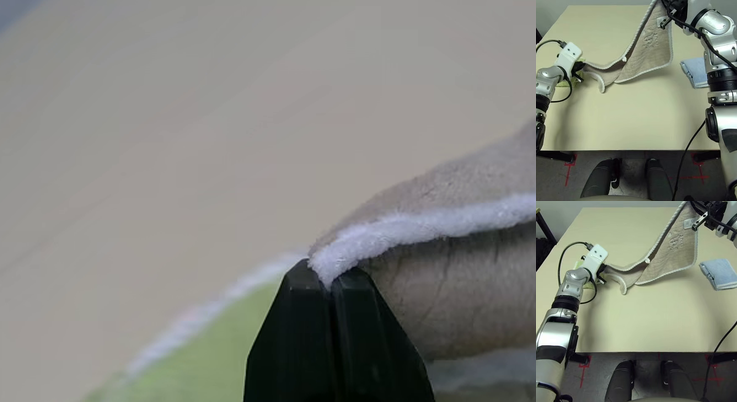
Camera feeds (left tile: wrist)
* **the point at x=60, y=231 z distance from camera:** 38 centimeters
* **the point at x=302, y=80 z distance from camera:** 34 centimeters
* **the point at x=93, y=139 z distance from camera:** 44 centimeters
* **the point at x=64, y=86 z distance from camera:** 55 centimeters
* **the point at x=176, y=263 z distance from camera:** 29 centimeters
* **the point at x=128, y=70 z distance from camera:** 49 centimeters
